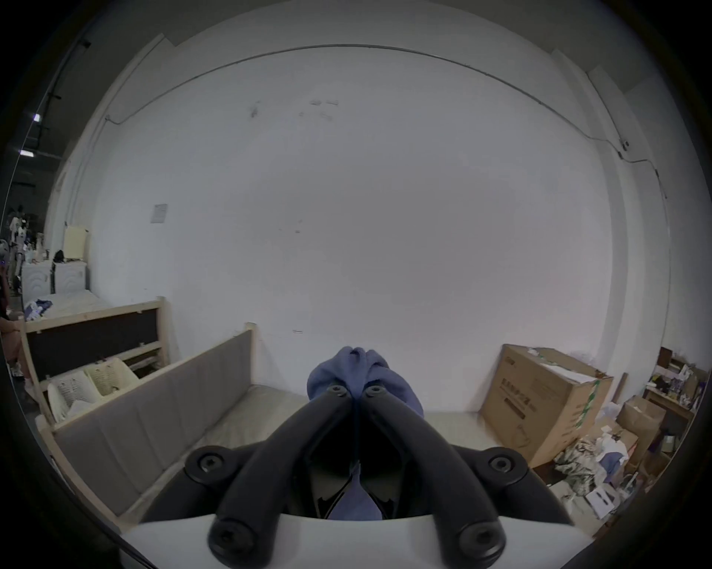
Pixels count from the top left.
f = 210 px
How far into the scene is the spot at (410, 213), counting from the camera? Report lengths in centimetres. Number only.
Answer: 103.9
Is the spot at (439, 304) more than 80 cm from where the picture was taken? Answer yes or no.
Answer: yes
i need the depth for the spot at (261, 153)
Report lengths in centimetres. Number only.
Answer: 107.1
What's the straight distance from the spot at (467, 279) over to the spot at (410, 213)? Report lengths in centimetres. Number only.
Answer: 47.4
